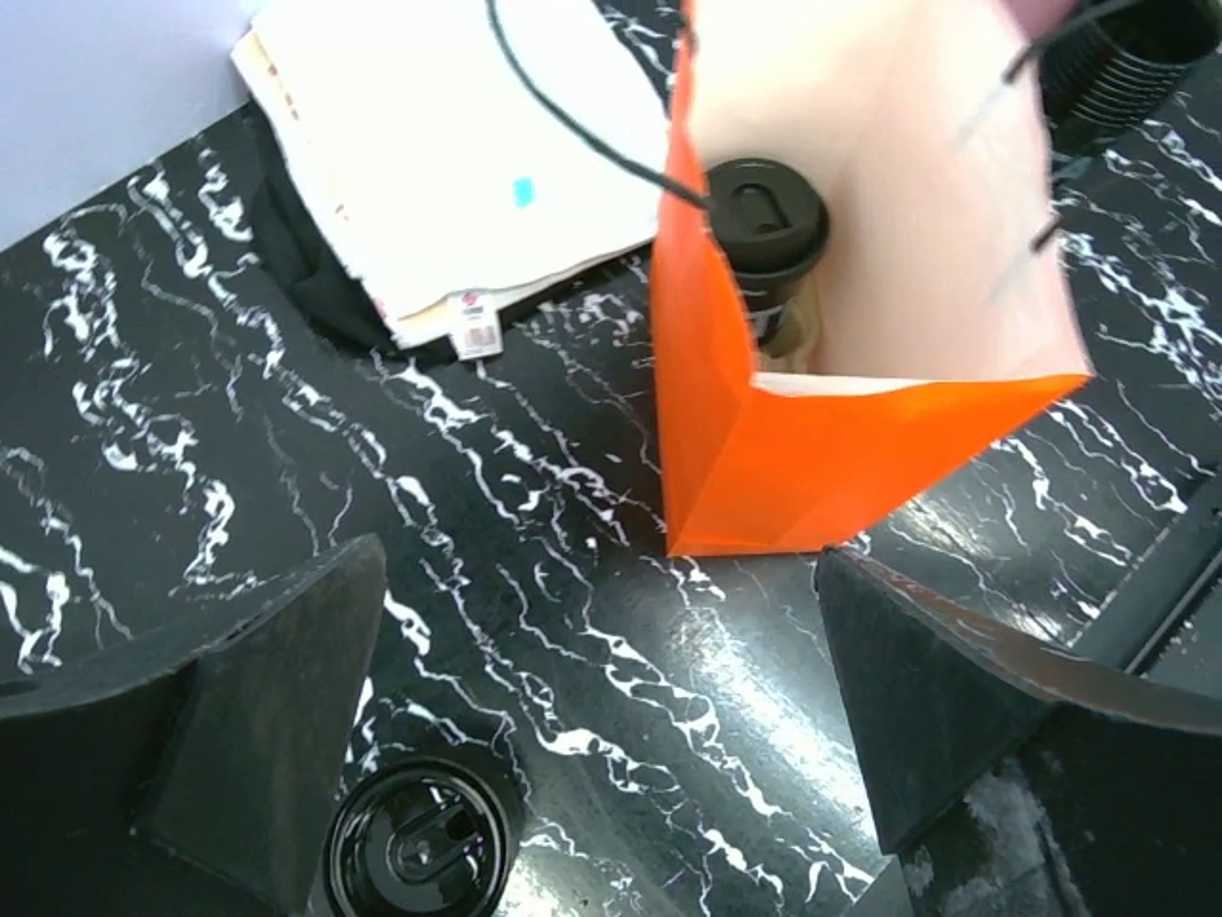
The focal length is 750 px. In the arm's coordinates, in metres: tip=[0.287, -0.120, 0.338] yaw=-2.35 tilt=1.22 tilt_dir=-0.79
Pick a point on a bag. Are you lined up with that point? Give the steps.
Bag: at (948, 344)
Where the gripper would land, going straight down: (592, 683)
Error right in the image ≈ 0.154 m
Error up in the image ≈ 0.131 m
Image right, in the arm's axes = (cos(yaw), sin(yaw)) = (cos(-2.35), sin(-2.35)) = (-0.703, -0.711)
Image up, in the arm's axes = (-sin(yaw), cos(yaw)) = (0.711, -0.703)
Move = error right × image right + error up × image up = 0.154 × (-0.703, -0.711) + 0.131 × (0.711, -0.703) = (-0.015, -0.202) m
New position = tip + move = (0.287, -0.120) + (-0.015, -0.202) = (0.272, -0.322) m
Length of the move = √((-0.015)² + (-0.202)²) = 0.203 m
Lined up (within 0.02 m)? 0.203 ≥ 0.02, so no
